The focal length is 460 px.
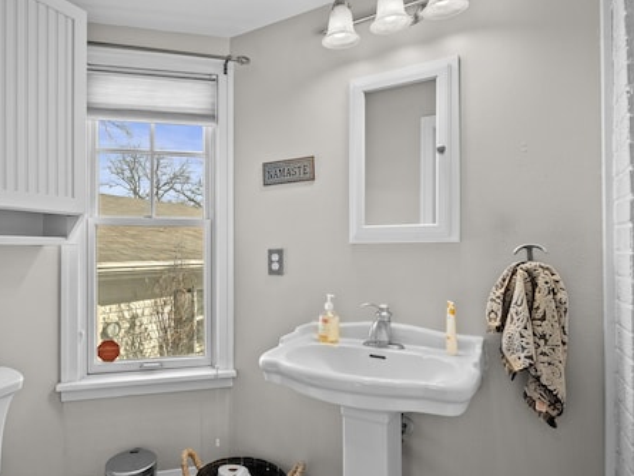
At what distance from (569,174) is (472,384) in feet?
2.59

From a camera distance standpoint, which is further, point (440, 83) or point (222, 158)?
point (222, 158)

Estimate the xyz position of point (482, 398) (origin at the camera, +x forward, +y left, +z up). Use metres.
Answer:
(1.75, -0.60, -0.59)

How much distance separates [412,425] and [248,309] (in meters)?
0.90

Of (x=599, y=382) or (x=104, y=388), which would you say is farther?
(x=104, y=388)

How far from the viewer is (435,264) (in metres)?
1.84

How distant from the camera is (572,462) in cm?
162

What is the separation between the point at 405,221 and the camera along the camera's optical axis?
1885 mm

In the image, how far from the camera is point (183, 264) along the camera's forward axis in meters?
2.26

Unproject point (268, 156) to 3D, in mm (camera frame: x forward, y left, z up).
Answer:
(2209, 241, 396)

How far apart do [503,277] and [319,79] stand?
3.77 feet

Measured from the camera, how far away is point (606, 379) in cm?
157

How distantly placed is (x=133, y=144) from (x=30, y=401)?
49.8 inches

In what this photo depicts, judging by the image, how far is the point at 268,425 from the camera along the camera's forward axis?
219 cm

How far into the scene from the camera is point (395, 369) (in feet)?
5.66

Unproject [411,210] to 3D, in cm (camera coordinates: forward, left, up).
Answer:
(188, -37, 11)

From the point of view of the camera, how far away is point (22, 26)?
5.18 ft

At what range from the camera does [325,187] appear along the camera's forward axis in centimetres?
207

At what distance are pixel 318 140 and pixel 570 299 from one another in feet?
3.80

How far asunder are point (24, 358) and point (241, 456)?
3.67 ft

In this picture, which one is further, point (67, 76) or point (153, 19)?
point (153, 19)
